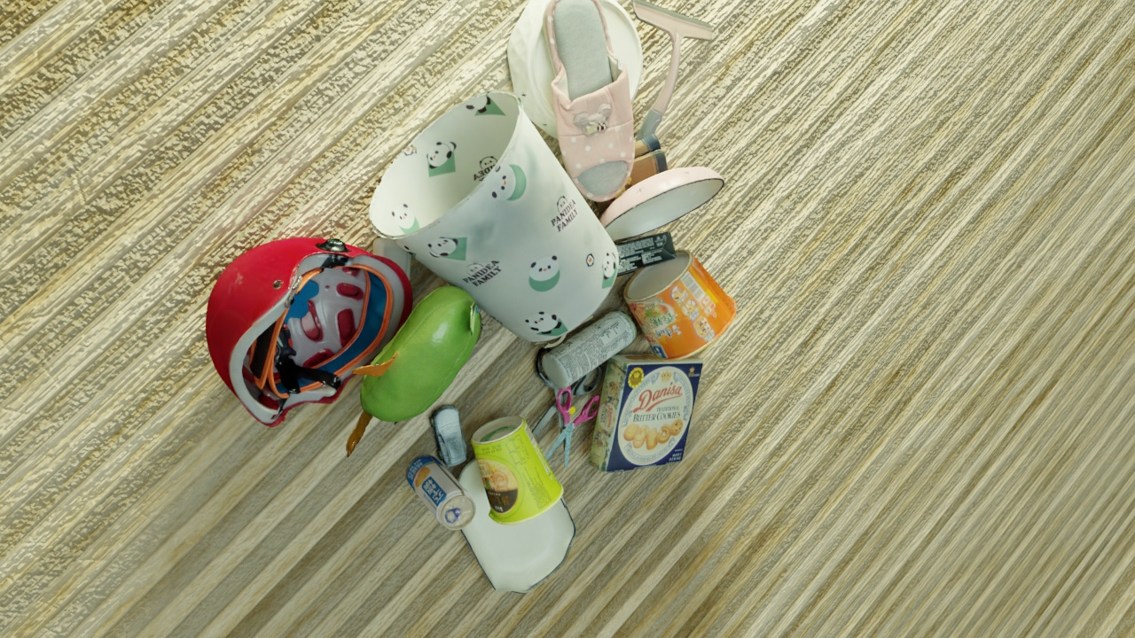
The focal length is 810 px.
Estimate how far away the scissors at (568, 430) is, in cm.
123.2
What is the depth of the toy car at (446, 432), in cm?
115.5
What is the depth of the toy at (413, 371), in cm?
98.3
